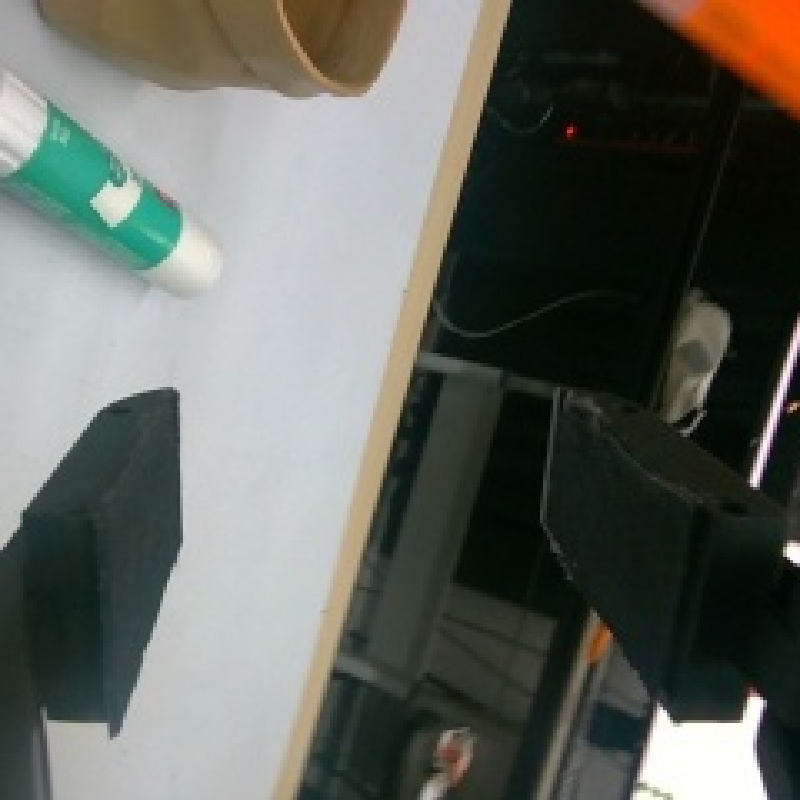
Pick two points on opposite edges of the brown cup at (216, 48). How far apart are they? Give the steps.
True size ≈ 8.4 cm
Endpoints: (81, 48), (391, 48)
Size in the image = 391 - 81 = 310 px
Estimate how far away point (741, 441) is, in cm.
161.1
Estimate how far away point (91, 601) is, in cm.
7.3
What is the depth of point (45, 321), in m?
0.22
